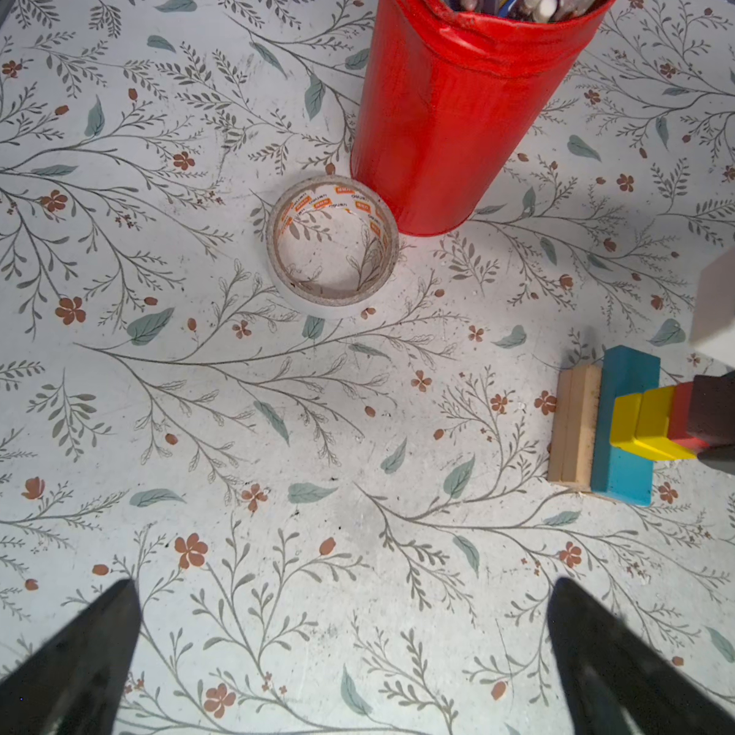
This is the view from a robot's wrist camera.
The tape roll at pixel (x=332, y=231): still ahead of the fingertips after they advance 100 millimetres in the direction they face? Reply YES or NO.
YES

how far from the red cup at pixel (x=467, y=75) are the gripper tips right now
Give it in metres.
0.209 metres

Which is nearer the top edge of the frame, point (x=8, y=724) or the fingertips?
the fingertips

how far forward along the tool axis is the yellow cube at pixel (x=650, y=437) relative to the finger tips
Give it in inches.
4.8 inches

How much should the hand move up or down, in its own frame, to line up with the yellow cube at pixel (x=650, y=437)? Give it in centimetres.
down by 4.4 centimetres

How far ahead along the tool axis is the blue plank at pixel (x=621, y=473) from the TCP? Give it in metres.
0.132 metres

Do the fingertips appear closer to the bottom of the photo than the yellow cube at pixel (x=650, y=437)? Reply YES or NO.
YES

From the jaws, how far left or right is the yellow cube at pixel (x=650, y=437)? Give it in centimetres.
right by 17.0 centimetres

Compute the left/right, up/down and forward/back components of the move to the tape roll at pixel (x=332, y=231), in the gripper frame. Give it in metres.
left by 0.003 metres, up by 0.035 metres, forward by 0.255 metres

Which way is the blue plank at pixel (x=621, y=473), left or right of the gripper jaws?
right

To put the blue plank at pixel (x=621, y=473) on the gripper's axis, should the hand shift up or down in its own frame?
down

